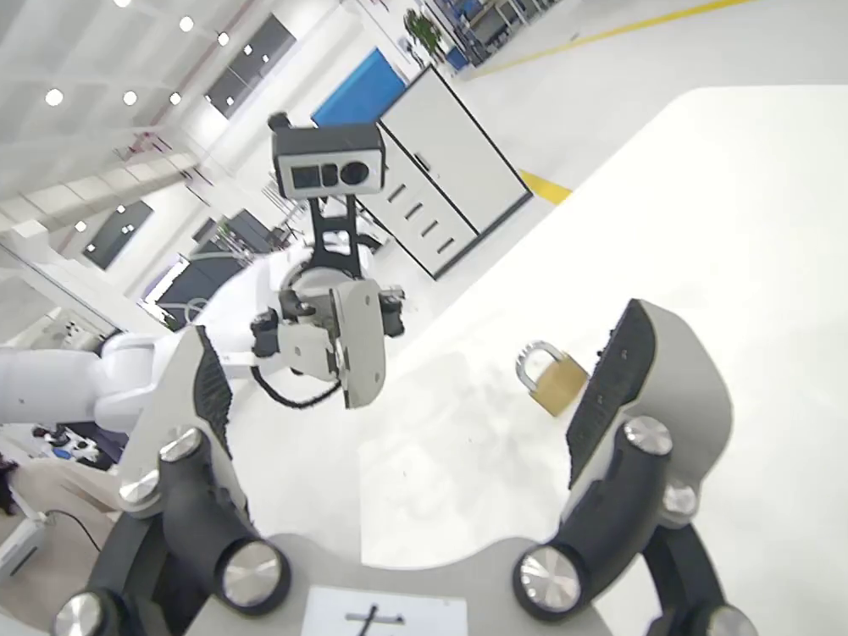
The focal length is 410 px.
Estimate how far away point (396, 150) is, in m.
2.200
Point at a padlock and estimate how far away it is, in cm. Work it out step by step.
Pixel: (551, 382)
Opposite edges: (530, 394), (567, 354)
Span in the image = √((567 − 530)² + (394 − 354)²) = 54 px
Physical span ≈ 4.2 cm
Distance from the camera = focal length × physical span / span in the image = 410 × 4.2 / 54 = 31.9 cm
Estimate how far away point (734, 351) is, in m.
0.246
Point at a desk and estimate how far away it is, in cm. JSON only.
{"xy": [774, 212], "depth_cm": 28.2}
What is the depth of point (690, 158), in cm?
38.6
